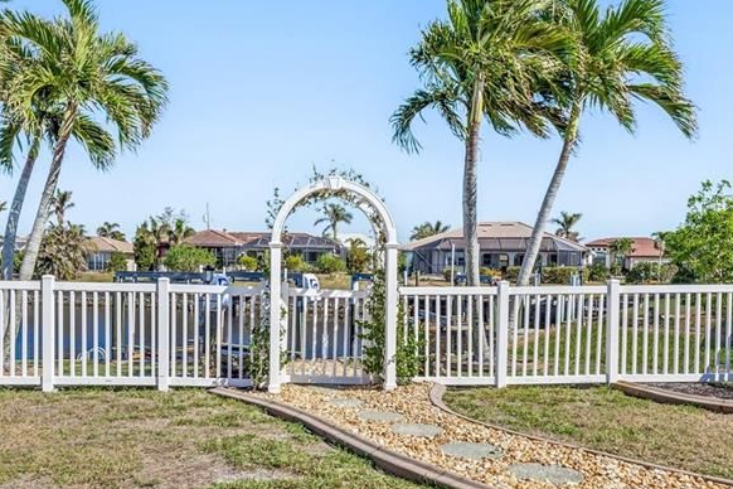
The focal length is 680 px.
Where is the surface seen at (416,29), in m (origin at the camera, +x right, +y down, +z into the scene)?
(0.66, -2.88, 9.40)

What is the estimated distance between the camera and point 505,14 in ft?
29.5

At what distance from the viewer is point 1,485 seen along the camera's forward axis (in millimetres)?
3881

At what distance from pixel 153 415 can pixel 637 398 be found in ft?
16.2

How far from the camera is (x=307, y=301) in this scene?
784 centimetres

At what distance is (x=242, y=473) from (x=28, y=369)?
197 inches

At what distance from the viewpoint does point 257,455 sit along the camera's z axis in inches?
183

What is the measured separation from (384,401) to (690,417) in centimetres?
280

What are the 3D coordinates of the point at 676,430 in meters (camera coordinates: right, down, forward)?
(2.57, 1.55, 5.67)

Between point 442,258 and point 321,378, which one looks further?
point 442,258

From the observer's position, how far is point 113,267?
44.5m

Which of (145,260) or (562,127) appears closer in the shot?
(562,127)

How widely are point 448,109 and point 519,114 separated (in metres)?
0.98

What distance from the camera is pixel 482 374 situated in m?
7.90

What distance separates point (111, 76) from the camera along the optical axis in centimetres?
931

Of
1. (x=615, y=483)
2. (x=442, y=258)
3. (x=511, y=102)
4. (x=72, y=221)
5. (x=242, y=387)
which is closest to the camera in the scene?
(x=615, y=483)

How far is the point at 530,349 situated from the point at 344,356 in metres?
3.65

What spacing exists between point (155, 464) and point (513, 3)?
7.22 meters

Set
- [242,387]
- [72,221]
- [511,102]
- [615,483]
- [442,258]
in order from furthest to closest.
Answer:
[72,221]
[442,258]
[511,102]
[242,387]
[615,483]

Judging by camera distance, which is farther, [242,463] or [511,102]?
[511,102]

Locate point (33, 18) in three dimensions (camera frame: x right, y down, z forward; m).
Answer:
(-4.38, -2.96, 8.93)

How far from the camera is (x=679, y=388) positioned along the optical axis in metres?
7.53

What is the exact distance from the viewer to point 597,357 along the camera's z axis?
26.8 feet
